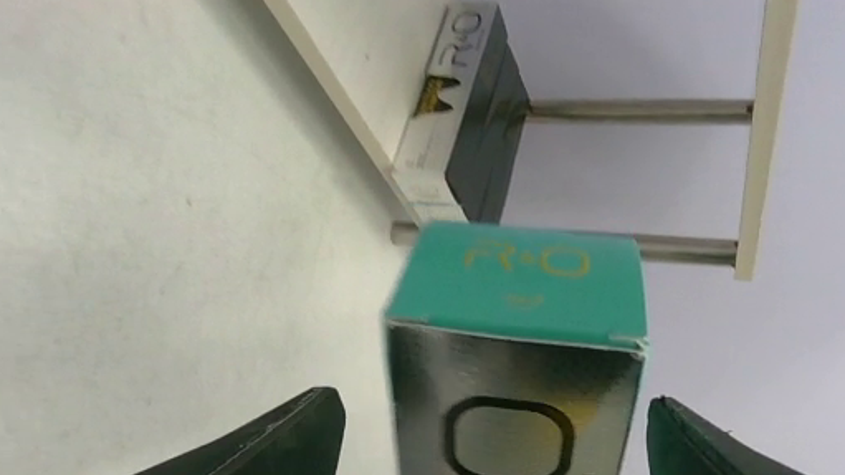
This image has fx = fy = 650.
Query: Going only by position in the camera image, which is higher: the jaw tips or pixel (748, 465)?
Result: the jaw tips
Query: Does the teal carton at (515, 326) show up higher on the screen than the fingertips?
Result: yes
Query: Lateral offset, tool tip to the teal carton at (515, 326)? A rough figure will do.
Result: 5 mm right
